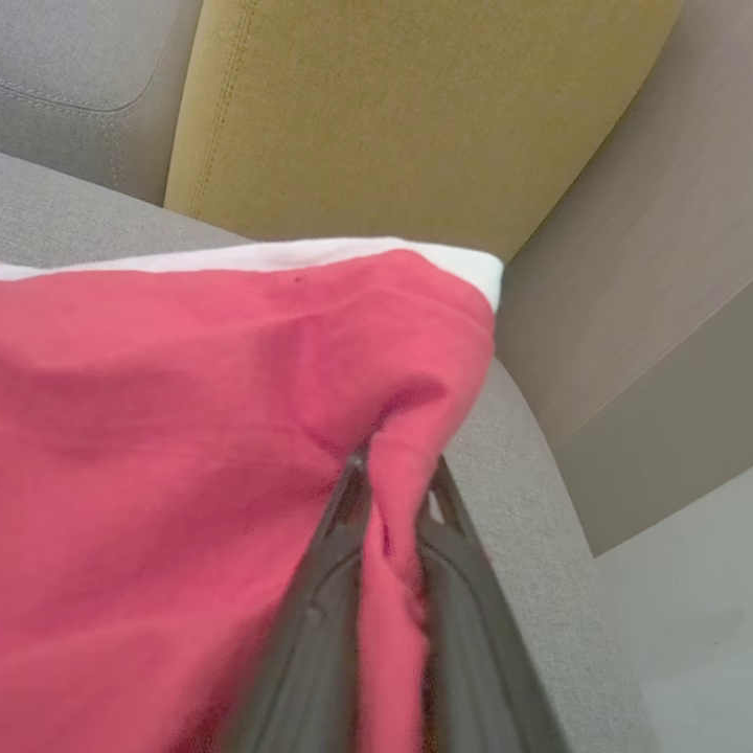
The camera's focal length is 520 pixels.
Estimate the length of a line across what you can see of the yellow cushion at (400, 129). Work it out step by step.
Physical span ≈ 34.3 cm
Edge pixels: (177, 129), (609, 129)
Span in pixels = 609 - 177 = 432 px
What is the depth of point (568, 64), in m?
0.356
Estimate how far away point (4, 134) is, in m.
0.380
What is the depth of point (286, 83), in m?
0.344
